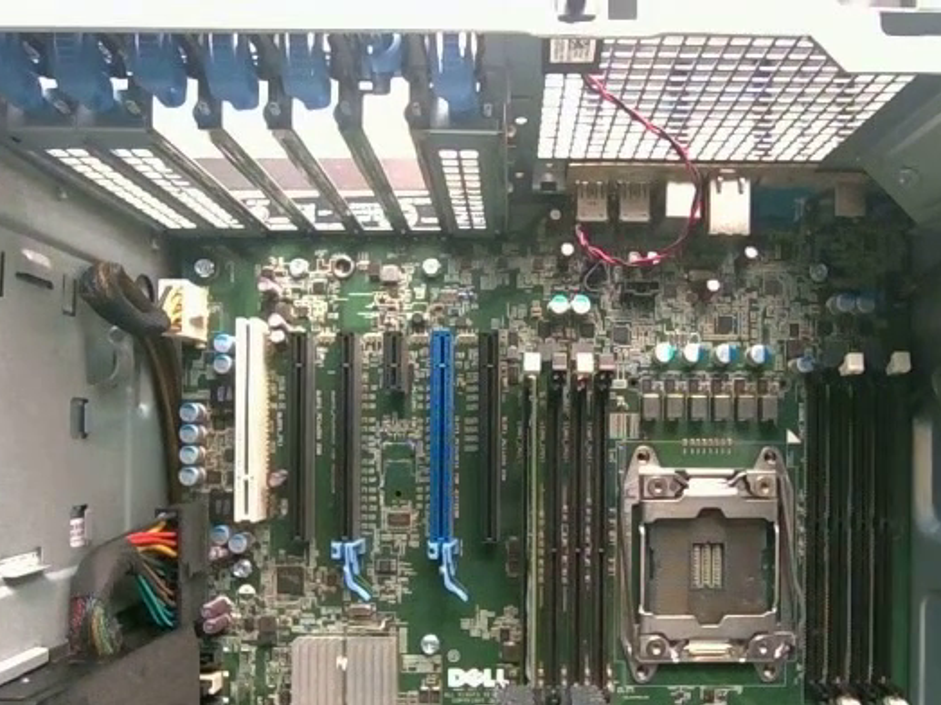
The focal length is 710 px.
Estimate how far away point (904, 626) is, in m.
0.311
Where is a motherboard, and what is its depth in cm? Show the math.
Position in the image: (499, 466)
Endpoints: (211, 513), (906, 507)
Apparent size = √((906 − 211)² + (513 − 507)²) = 695 px
Physical size ≈ 30.5 cm
Distance from the camera = focal length × physical size ÷ apparent size = 710 × 30.5 ÷ 695 = 31.2 cm
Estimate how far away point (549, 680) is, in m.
0.308
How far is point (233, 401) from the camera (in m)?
0.310
